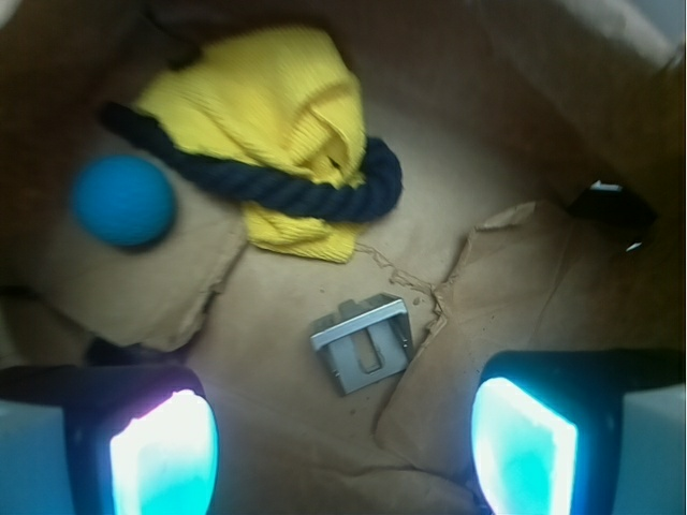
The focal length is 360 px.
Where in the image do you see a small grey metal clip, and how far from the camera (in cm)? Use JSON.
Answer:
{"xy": [364, 343], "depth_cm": 15.6}

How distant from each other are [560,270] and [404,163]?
92mm

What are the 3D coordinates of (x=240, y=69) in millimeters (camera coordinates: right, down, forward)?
(-37, -84, 150)

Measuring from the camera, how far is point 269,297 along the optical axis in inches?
6.92

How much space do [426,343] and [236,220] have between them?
111 millimetres

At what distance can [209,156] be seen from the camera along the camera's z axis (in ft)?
0.50

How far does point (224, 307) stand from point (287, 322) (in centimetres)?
3.2

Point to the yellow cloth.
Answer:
[263, 102]

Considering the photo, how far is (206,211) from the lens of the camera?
17.7 cm

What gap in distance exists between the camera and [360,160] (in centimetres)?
15.7

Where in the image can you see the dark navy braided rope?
(259, 182)

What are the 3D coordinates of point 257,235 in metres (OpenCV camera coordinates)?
(-0.031, -0.012, 0.161)

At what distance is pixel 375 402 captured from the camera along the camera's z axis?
17.4cm

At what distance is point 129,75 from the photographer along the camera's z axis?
0.16 metres

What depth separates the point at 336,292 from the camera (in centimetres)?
17.6

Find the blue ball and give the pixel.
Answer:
(123, 200)

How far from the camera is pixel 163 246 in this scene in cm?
17.5
